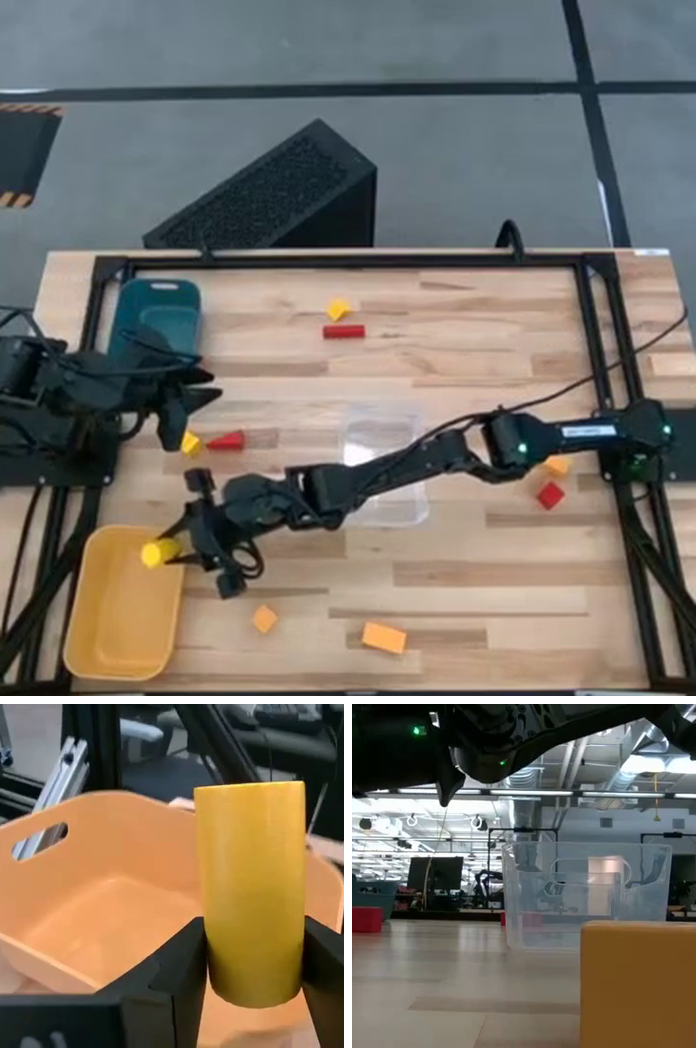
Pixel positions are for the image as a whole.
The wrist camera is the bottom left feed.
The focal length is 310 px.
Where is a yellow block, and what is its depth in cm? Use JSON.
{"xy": [251, 886], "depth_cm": 8.0}
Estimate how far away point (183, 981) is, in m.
0.065
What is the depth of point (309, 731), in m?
0.643
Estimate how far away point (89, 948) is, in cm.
21.8
